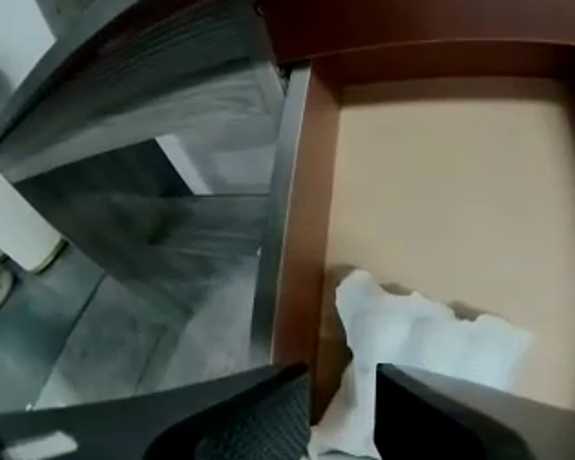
what's the real distance the spot at (479,145) to the open wooden drawer @ (493,167)
1.6cm
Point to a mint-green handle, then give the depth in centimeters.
I can't spot any mint-green handle.
